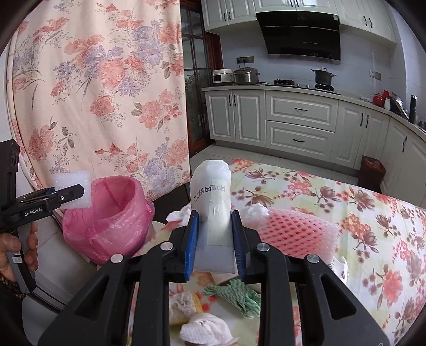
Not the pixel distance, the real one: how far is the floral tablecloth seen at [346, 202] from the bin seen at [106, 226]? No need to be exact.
About 54 cm
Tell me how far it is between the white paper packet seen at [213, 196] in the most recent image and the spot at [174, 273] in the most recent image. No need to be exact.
About 6 cm
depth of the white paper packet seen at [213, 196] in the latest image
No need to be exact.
About 12 cm
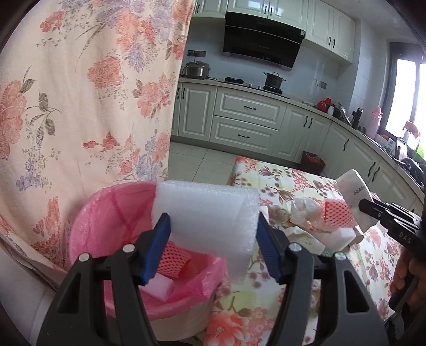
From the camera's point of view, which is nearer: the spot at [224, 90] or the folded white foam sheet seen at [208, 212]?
The folded white foam sheet seen at [208, 212]
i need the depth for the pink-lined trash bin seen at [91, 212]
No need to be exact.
About 22 cm
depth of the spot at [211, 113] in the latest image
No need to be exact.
About 169 cm
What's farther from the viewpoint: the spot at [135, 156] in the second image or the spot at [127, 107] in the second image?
The spot at [135, 156] in the second image
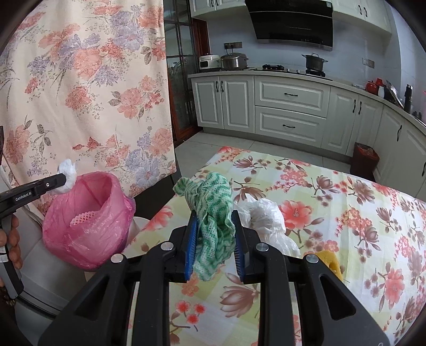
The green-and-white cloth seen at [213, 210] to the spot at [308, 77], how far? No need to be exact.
About 155 cm
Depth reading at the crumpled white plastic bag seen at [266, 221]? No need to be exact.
About 23 cm
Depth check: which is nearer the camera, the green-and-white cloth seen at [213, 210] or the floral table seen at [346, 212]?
The green-and-white cloth
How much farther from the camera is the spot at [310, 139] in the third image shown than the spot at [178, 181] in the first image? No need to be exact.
64 cm
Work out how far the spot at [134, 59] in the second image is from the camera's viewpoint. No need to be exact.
About 30 cm
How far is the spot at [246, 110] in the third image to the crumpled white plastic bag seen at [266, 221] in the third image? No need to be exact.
About 161 cm
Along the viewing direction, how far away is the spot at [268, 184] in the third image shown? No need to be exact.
About 36 cm
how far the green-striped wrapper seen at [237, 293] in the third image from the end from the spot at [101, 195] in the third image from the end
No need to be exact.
About 46 cm
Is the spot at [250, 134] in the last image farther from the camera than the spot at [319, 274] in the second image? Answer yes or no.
Yes
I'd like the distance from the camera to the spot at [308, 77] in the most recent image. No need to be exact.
About 108 cm
